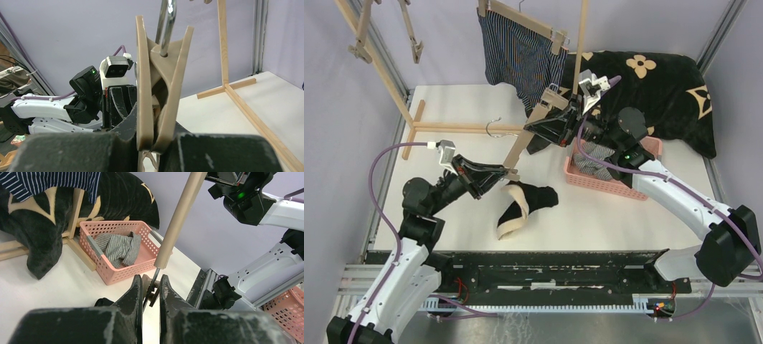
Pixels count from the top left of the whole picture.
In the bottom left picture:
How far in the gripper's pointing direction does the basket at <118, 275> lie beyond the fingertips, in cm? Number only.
16.5
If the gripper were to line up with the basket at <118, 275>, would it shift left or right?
left
